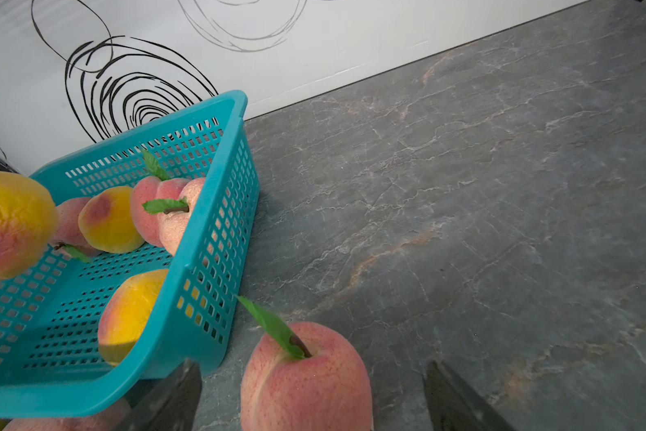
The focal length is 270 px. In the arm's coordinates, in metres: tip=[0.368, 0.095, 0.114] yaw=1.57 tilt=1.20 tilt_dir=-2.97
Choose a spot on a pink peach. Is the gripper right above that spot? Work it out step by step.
Pink peach: at (305, 379)
Spot straight below the gripper: (369, 375)
Gap right in the image: about -0.025 m
Gap up in the image: about -0.004 m
Image right, in the arm's axes = (cos(yaw), sin(yaw)) = (cos(1.57), sin(1.57)) = (0.001, 1.000)
Image up, in the arm's axes = (-sin(yaw), cos(yaw)) = (-1.000, 0.001)
Move = gap right * image right + gap up * image up = -0.025 * (0.001, 1.000) + (-0.004) * (-1.000, 0.001) = (0.004, -0.025) m
Goal = tip + move = (0.368, 0.095) + (0.004, -0.025) = (0.372, 0.070) m
Distance to move = sqrt(0.004^2 + (-0.025)^2) = 0.025 m
Lined up (within 0.02 m)? 0.025 >= 0.02, so no
